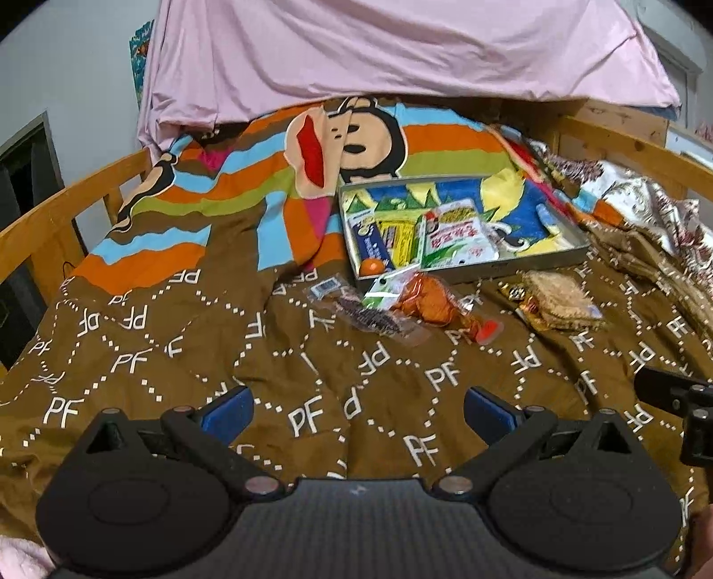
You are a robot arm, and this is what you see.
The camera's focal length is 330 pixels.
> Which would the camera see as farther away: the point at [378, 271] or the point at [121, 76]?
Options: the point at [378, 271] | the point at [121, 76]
the point at [121, 76]
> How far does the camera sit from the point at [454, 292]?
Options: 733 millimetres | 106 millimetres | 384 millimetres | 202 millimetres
384 millimetres
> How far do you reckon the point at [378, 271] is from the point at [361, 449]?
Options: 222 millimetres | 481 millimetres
222 millimetres
